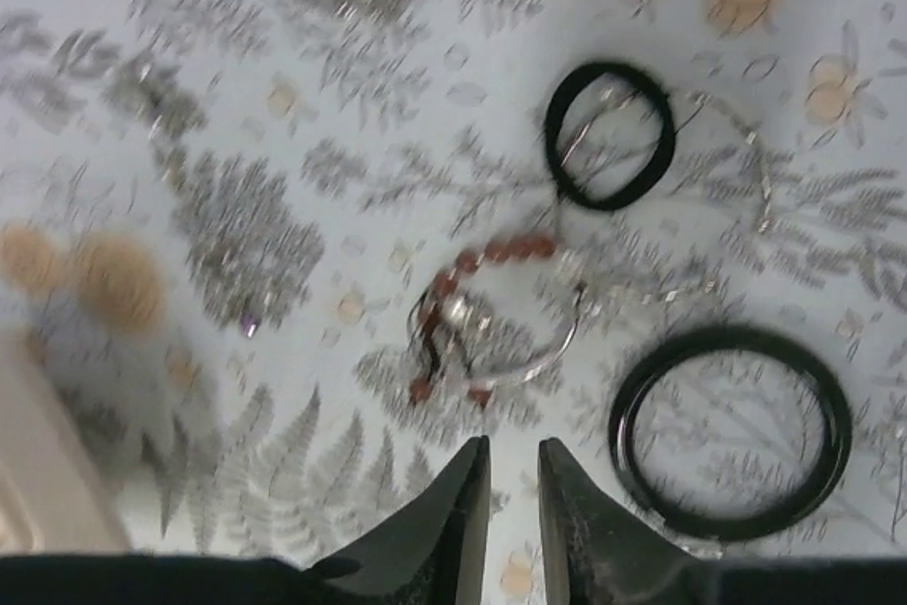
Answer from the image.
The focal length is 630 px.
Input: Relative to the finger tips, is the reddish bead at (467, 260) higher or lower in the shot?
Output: Higher
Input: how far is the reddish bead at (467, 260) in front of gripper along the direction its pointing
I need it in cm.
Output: Approximately 8.0 centimetres
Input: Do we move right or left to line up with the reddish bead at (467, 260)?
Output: Left
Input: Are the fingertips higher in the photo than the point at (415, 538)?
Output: Yes
